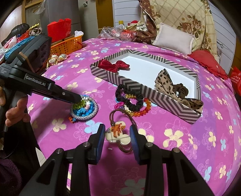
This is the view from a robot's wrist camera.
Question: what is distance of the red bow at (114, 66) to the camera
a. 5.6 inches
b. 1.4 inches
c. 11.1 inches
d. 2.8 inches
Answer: c

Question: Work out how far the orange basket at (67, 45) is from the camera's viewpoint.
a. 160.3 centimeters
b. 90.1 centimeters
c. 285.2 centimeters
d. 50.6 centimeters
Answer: d

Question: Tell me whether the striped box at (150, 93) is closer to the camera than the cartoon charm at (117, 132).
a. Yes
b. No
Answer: b

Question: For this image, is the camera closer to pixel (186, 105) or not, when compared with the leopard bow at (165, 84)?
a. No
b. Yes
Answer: b

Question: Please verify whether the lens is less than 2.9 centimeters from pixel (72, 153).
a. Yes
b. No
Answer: b

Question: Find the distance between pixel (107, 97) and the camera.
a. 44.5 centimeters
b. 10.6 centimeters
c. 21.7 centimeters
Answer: c

